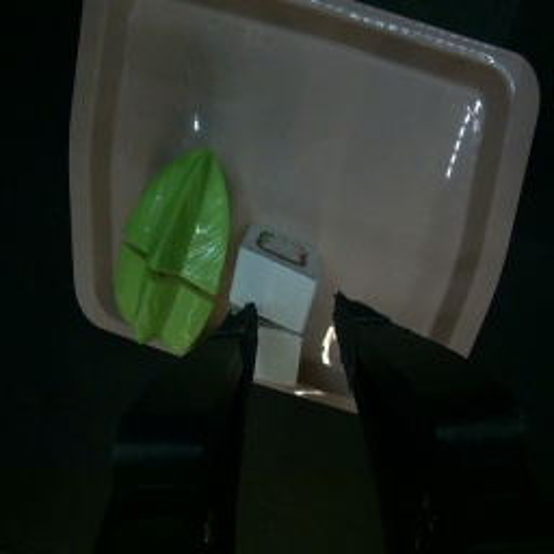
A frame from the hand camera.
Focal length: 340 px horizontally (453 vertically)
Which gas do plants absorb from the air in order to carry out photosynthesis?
Plants absorb carbon dioxide from the air for photosynthesis.
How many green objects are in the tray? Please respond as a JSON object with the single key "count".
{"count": 1}
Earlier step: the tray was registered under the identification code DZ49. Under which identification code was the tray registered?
The tray was registered under the identification code DZ49.
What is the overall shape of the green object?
A pointed oval, like a leaf
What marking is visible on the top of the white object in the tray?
It bears a dark, rounded outline resembling an elongated loop.
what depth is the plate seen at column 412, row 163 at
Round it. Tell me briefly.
Approximately 7 inches.
